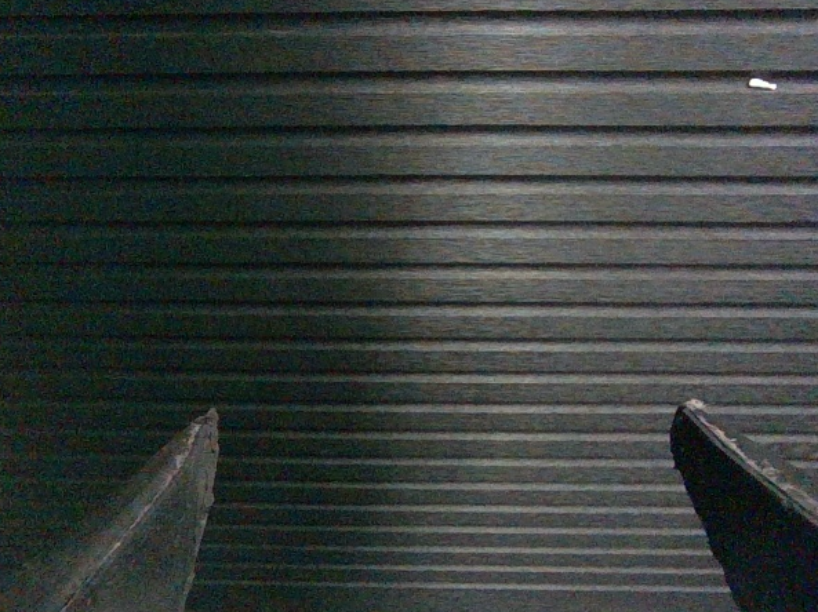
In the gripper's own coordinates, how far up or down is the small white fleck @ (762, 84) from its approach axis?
33 mm up.
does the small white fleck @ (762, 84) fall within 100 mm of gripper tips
No.
